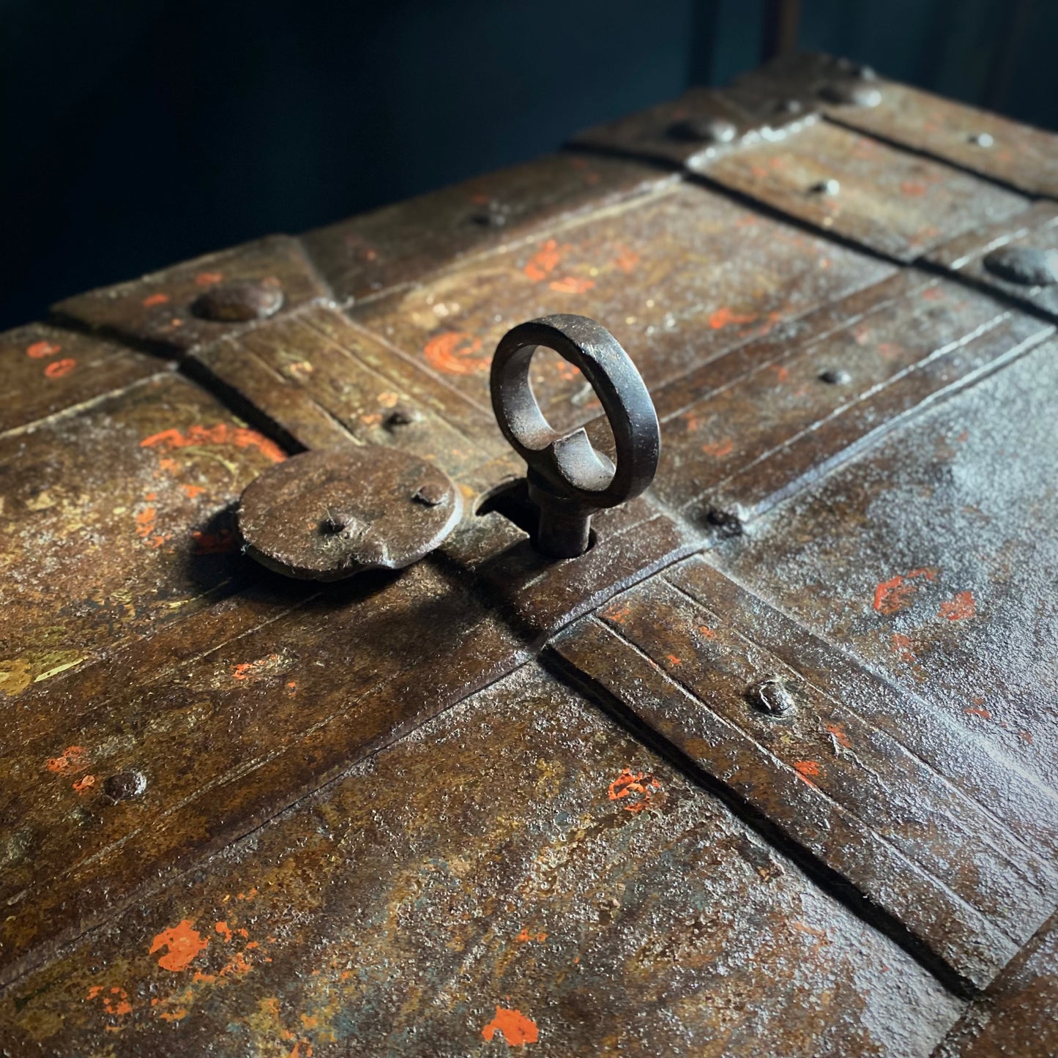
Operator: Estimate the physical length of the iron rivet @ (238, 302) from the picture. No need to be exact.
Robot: 4 cm, roughly.
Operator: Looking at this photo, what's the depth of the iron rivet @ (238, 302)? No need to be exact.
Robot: It's roughly 63 cm from the lens.
